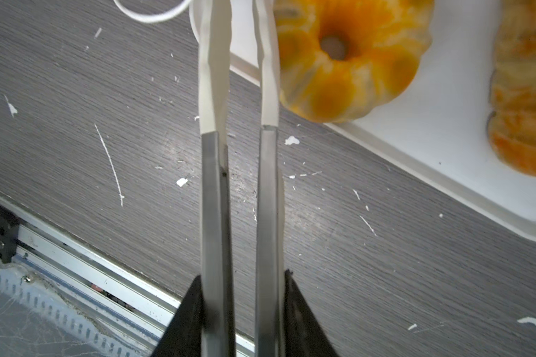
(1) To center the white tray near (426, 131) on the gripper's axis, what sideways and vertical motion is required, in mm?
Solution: right by 130; up by 24
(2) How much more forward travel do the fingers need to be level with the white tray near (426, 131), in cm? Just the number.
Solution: 9.2
